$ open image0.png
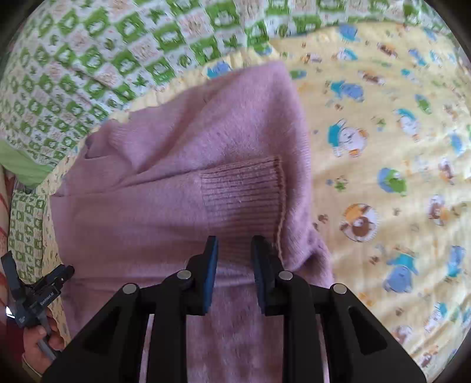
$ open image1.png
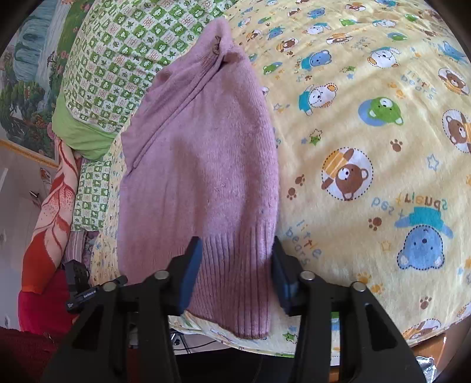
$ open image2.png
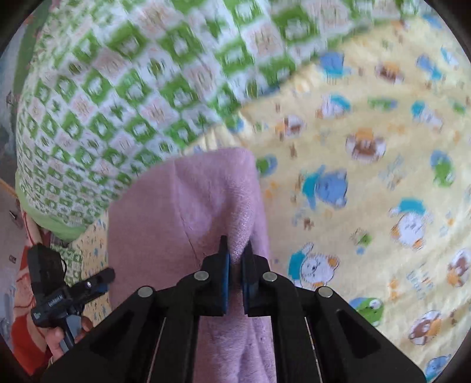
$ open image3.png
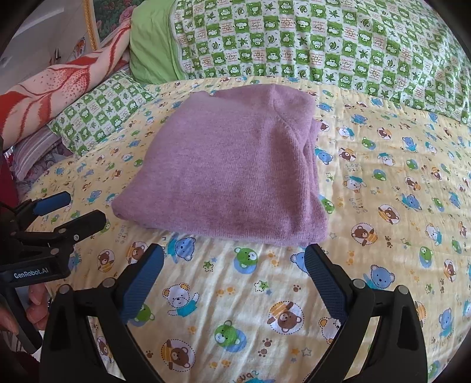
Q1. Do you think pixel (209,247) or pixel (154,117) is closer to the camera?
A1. pixel (209,247)

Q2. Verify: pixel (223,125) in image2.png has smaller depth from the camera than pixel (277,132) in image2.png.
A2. no

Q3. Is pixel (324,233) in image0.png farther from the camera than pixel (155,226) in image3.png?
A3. no

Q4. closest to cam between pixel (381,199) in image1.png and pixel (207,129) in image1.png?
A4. pixel (381,199) in image1.png

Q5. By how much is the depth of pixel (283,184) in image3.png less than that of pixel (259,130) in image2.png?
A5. 0.025 m

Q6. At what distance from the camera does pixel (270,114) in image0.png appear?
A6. 0.129 m

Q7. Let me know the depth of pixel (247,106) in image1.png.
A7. 0.163 m

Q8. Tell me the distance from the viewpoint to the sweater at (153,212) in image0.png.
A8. 0.134 m

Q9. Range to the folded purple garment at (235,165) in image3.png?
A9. 0.175 m

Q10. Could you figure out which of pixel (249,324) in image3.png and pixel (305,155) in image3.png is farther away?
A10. pixel (305,155) in image3.png

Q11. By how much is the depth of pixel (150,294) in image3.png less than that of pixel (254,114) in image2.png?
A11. 0.042 m

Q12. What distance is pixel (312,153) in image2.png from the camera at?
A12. 0.133 m

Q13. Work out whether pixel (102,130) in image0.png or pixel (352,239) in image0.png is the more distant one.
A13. pixel (102,130) in image0.png

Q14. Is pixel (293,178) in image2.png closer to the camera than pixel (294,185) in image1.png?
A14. no

